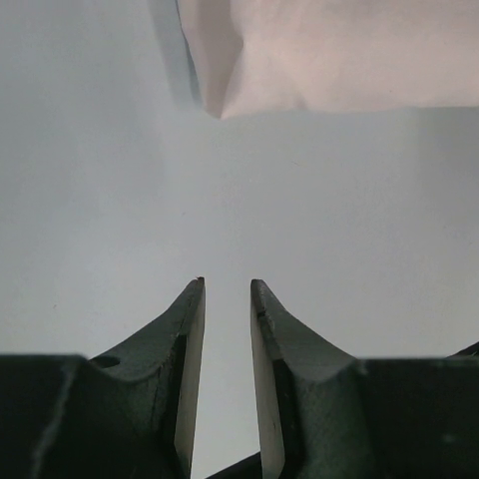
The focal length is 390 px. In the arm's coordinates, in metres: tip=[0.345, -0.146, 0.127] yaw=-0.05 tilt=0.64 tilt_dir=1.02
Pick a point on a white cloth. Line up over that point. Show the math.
White cloth: at (323, 55)
Going straight down, the gripper lands at: (167, 216)
Gap right in the image ≈ 0.071 m
Gap up in the image ≈ 0.090 m
Image right, in the arm's axes = (cos(yaw), sin(yaw)) = (cos(-0.05), sin(-0.05)) = (0.999, -0.050)
Image up, in the arm's axes = (-sin(yaw), cos(yaw)) = (0.050, 0.999)
Move = gap right * image right + gap up * image up = 0.071 * (0.999, -0.050) + 0.090 * (0.050, 0.999) = (0.075, 0.086) m
Target = tip + move = (0.345, -0.146) + (0.075, 0.086) = (0.420, -0.060) m
Length of the move = sqrt(0.075^2 + 0.086^2) = 0.114 m
Lined up before the move (within 0.02 m)? 0.114 >= 0.02, so no
